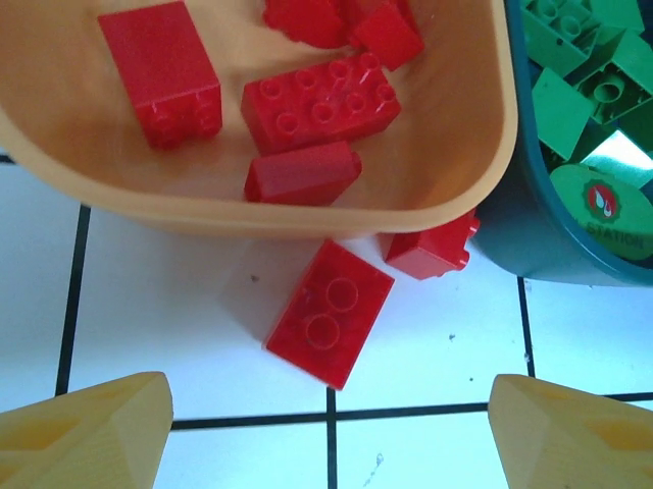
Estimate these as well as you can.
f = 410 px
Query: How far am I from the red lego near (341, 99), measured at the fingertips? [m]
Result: 0.123 m
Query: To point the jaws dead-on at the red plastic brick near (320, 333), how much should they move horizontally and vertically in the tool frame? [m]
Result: left: 0.003 m, down: 0.022 m
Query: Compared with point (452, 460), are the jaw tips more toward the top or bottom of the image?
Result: top
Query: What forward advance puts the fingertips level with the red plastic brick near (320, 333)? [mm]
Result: 50 mm
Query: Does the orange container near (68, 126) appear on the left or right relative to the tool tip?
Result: left
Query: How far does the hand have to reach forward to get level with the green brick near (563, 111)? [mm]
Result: 130 mm
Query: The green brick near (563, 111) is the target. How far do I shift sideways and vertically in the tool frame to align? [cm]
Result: right: 11.1 cm, up: 4.6 cm
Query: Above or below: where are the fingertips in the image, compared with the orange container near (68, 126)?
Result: below
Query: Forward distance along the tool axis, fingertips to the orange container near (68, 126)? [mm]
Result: 67 mm
